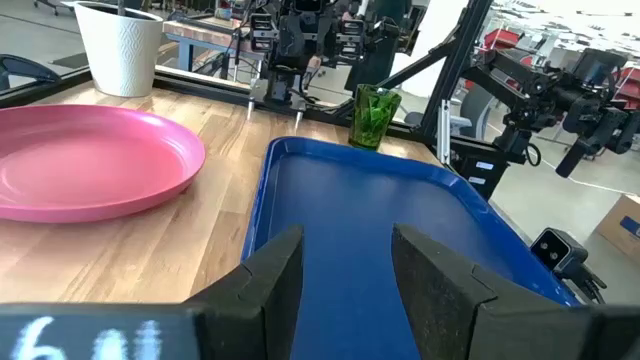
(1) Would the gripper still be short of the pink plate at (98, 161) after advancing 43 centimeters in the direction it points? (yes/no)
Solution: no
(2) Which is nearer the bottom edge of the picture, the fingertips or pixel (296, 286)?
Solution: Pixel (296, 286) is nearer the bottom of the picture than the fingertips.
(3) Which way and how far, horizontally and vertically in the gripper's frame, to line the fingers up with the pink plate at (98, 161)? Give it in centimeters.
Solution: It's 29.4 centimeters left and 5.7 centimeters down in the gripper's frame.
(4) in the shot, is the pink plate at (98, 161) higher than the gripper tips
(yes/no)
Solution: Yes.
